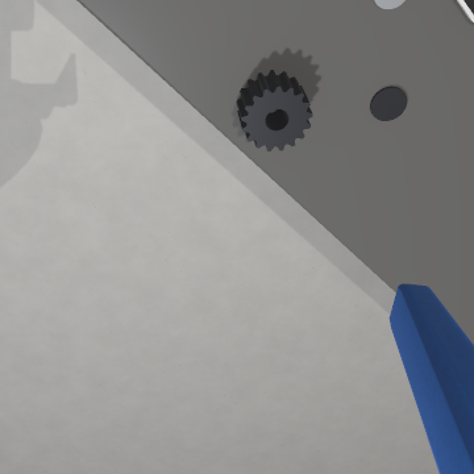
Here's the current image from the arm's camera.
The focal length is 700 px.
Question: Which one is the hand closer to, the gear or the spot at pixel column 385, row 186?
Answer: gear

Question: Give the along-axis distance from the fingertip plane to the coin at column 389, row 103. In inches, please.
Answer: 12.1

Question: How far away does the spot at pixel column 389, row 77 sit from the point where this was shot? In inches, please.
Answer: 16.1

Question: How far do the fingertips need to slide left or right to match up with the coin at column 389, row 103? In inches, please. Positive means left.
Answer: -5.0

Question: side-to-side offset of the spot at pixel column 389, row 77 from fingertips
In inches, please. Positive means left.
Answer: -4.9

